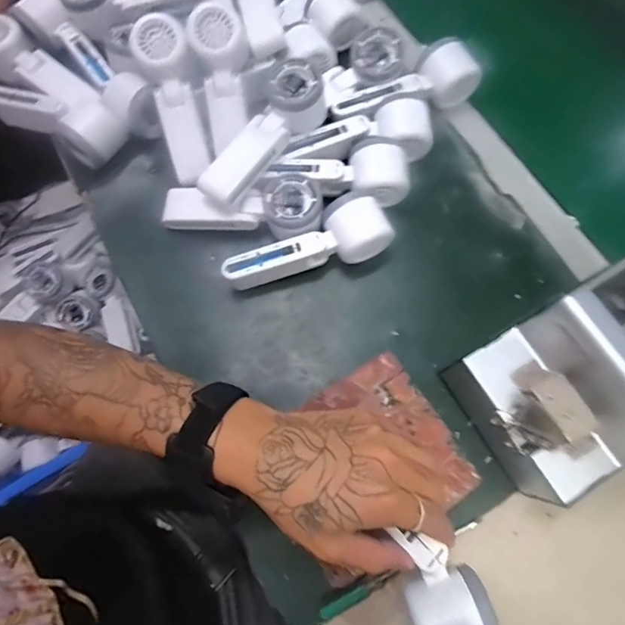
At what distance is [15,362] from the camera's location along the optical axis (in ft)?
1.034

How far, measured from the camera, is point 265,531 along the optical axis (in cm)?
38.6

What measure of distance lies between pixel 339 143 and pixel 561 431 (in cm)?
33.0

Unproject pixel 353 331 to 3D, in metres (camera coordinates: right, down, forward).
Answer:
(0.041, 0.018, 0.444)

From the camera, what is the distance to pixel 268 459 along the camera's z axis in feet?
0.967

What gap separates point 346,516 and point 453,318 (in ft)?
0.784

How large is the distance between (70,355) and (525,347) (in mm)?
344

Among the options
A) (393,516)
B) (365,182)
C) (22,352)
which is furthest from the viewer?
(365,182)

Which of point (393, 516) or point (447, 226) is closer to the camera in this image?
point (393, 516)

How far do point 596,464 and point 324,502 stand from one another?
0.203m

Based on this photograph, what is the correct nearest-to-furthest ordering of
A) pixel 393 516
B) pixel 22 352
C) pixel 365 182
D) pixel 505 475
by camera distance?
pixel 393 516 < pixel 22 352 < pixel 505 475 < pixel 365 182

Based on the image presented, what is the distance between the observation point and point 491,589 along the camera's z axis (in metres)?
0.373

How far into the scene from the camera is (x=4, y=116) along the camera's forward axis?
0.492m

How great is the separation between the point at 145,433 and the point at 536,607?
339 mm

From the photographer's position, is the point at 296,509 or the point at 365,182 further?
the point at 365,182

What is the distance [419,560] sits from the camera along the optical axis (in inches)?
12.50

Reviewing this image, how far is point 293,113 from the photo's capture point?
0.448 m

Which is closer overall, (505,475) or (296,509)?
(296,509)

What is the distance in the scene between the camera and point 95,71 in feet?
1.580

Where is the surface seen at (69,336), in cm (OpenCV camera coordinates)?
(-18.3, 1.7, 33.8)

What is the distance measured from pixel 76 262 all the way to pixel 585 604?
2.512 ft

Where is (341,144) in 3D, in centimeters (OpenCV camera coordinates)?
(3.1, -17.7, 45.9)

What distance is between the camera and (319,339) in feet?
1.440
